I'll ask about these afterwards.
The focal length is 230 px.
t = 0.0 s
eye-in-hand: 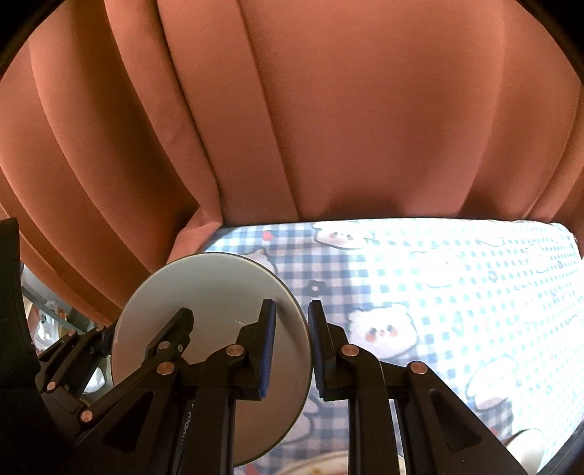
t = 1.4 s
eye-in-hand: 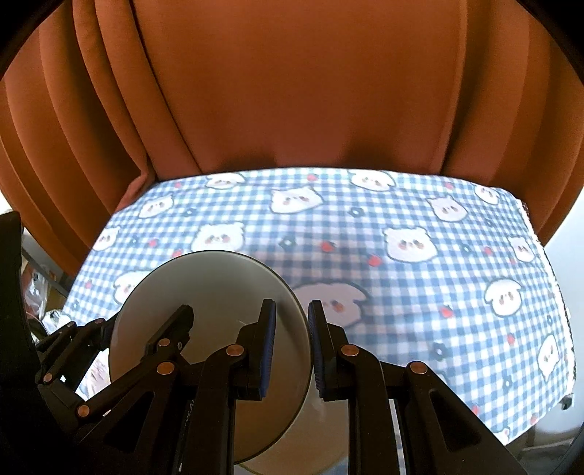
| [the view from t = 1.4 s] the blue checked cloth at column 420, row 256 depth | 13 in |
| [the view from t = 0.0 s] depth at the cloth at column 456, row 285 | 11 in |
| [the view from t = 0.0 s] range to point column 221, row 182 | 12 in |
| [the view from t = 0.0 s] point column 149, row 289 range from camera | 5 in |
